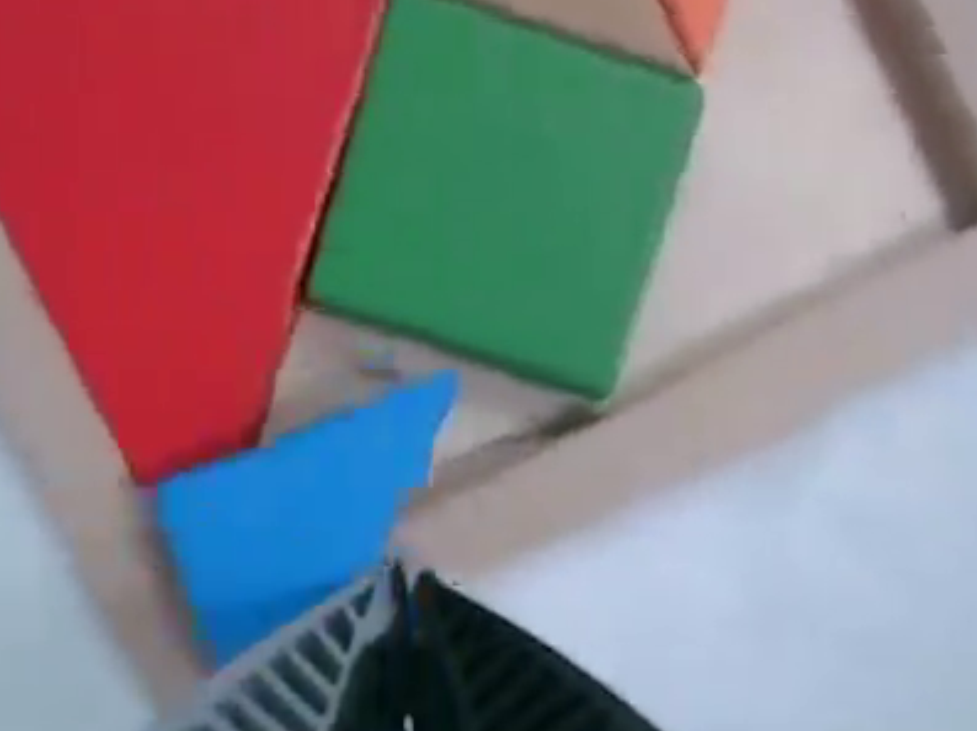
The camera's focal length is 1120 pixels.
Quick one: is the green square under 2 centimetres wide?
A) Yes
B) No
B

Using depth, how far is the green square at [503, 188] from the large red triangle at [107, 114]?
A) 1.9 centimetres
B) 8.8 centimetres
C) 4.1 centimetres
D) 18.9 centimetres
C

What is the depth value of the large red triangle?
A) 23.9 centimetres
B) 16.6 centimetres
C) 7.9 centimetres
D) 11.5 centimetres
D

